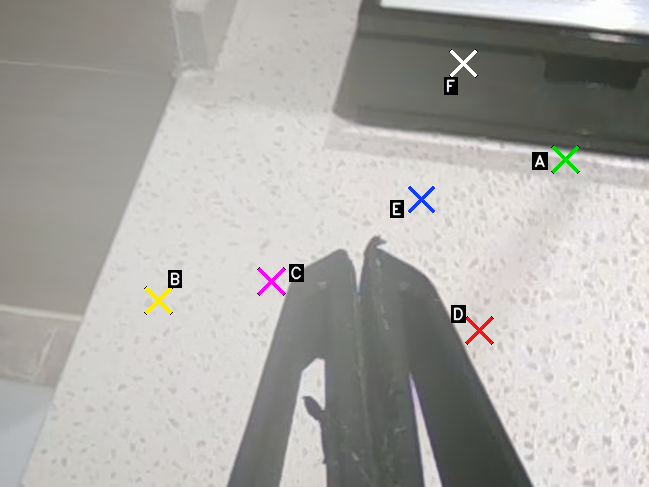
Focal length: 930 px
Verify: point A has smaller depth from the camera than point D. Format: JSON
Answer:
{"result": false}
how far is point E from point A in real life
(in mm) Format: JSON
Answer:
{"result_mm": 77}
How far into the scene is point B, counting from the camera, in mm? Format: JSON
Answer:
{"result_mm": 415}
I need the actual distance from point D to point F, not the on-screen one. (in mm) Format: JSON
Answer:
{"result_mm": 126}
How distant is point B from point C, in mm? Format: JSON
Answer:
{"result_mm": 52}
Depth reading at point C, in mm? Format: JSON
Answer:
{"result_mm": 420}
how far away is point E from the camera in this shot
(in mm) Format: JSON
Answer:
{"result_mm": 450}
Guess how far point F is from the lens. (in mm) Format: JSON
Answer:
{"result_mm": 439}
